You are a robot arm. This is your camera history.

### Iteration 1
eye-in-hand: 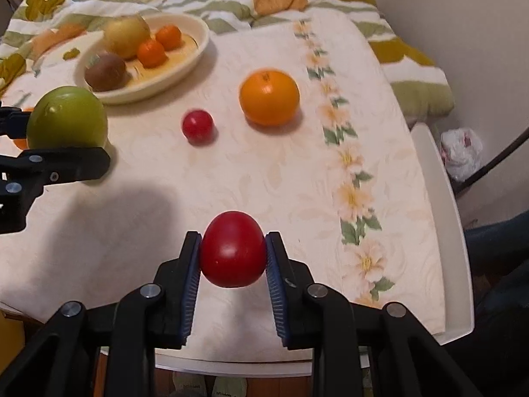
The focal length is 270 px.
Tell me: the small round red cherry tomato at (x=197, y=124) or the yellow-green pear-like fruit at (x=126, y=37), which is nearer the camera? the small round red cherry tomato

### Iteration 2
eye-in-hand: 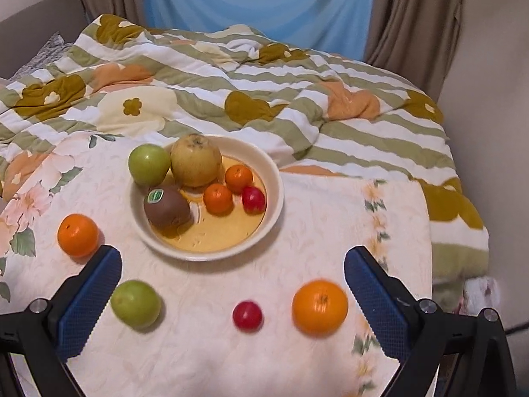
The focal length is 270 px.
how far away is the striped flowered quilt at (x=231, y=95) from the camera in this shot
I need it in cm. 78.1 centimeters
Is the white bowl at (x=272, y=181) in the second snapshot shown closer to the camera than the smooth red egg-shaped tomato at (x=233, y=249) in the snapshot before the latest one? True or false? false
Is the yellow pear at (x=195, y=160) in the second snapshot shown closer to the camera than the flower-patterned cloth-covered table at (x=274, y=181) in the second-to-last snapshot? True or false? false
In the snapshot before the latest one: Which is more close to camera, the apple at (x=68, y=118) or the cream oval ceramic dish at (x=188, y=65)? the apple
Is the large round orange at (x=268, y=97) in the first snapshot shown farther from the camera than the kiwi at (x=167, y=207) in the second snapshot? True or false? false
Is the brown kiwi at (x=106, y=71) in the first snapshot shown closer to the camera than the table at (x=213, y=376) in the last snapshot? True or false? false
